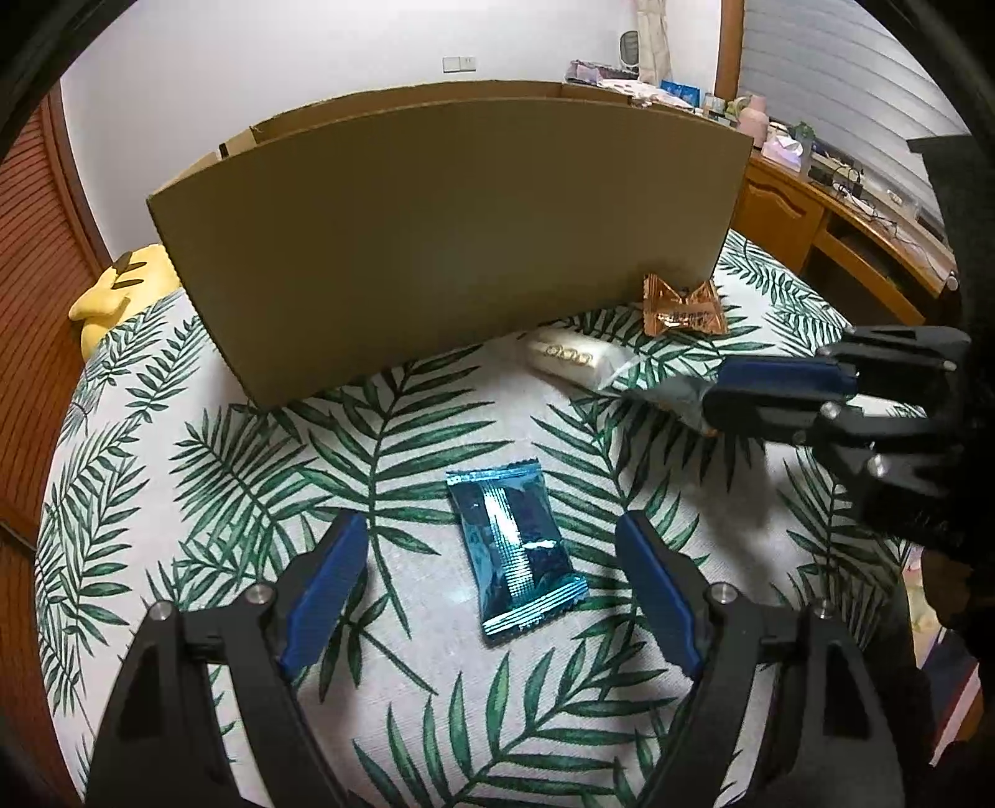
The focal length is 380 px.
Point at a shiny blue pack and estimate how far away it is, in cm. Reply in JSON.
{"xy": [513, 547], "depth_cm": 12.0}
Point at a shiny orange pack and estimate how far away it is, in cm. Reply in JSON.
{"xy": [683, 309], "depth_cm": 19.2}
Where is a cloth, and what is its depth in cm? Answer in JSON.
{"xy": [386, 622], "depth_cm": 11.4}
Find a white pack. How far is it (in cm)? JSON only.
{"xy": [573, 358], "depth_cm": 16.7}
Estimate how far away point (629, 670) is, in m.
0.102
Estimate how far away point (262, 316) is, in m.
0.132
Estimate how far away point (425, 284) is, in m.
0.156
